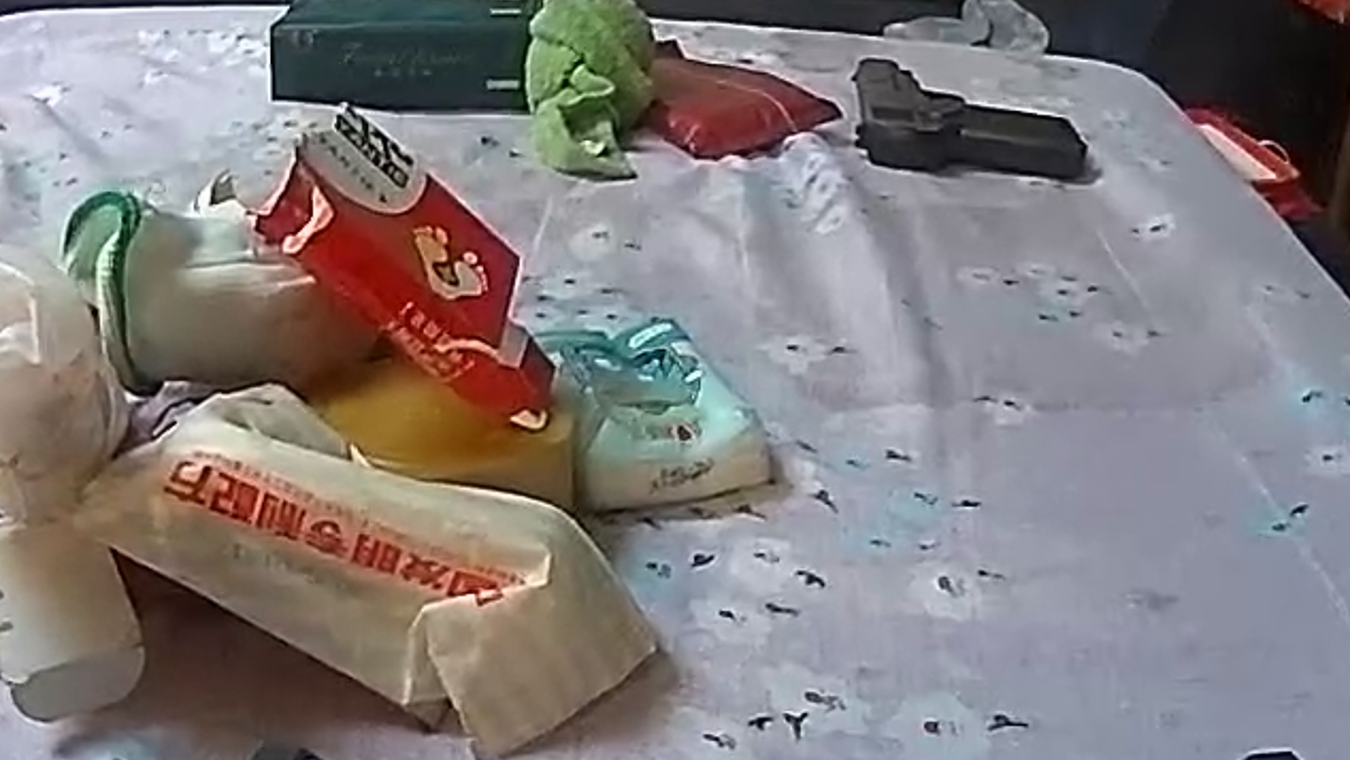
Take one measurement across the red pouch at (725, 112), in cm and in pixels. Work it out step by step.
True span ≈ 8.2 cm
Edge pixels: (655, 96), (806, 132)
Span in the image = sqrt((806 - 655)^2 + (132 - 96)^2) = 155 px
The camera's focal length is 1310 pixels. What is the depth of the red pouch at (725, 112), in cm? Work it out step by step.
Distance from the camera = focal length * true span / span in the image = 1310 * 8.2 / 155 = 69.3 cm
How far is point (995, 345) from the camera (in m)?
0.461
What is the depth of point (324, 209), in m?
0.281
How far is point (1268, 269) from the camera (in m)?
0.546
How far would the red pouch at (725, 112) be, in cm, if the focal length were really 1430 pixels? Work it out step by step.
Distance from the camera = focal length * true span / span in the image = 1430 * 8.2 / 155 = 75.7 cm
